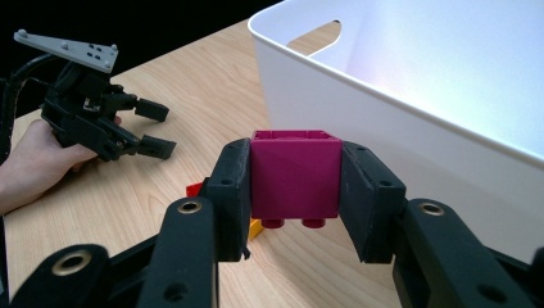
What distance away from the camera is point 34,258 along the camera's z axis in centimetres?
26.9

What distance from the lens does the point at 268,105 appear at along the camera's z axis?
10.13 inches

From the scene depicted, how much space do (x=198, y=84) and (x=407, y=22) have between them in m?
0.312

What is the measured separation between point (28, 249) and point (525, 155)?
0.391 metres

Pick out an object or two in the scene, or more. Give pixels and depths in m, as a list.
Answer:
- magenta brick (295, 173): 0.100 m

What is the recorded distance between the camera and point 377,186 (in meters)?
0.073

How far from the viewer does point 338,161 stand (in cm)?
9.9

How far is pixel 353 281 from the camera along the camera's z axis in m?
0.217

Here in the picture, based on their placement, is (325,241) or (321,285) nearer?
(321,285)

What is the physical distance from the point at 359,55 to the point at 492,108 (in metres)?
0.145

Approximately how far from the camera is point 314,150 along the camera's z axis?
9.8 centimetres

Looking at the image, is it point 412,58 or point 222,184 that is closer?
point 222,184

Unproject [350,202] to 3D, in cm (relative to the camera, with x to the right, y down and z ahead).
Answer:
(2.6, 1.5, 8.9)

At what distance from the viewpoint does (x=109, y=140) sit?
282mm

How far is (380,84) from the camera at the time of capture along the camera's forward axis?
1.131ft

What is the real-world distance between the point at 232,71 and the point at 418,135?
1.272 ft

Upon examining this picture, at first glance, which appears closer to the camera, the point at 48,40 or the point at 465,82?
the point at 48,40

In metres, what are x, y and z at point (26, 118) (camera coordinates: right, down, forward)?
(-0.403, -0.058, 0.455)
